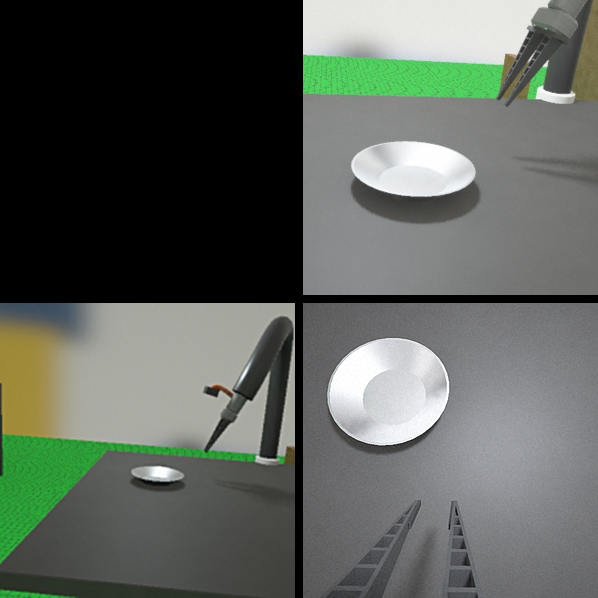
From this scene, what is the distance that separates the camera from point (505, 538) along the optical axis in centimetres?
22.9

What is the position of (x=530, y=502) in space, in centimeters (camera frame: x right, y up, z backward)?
(9.9, -6.4, -23.7)

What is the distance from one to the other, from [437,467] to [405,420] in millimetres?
77

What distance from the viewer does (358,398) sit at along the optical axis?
27.6 cm

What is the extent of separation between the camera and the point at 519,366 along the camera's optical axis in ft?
0.936

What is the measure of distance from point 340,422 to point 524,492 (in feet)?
0.780

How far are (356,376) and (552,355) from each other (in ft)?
0.923

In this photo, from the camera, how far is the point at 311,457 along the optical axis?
26.5cm

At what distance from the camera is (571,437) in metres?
0.255

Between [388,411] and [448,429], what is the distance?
0.276 feet

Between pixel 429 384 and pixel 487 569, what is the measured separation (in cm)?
24.1

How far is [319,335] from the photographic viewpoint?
0.312m

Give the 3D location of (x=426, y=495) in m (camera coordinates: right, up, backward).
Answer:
(-0.028, -0.054, -0.246)

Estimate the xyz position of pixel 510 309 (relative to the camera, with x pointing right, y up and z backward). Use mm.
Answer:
(97, 224, -311)

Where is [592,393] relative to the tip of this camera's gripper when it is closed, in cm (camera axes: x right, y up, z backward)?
(21.5, 12.4, -10.7)

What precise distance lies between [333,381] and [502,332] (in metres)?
0.250

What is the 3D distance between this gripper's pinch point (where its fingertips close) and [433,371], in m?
0.185

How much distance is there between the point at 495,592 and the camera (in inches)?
8.50

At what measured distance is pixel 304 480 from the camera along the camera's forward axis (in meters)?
0.258

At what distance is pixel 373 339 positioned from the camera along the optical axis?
0.307m
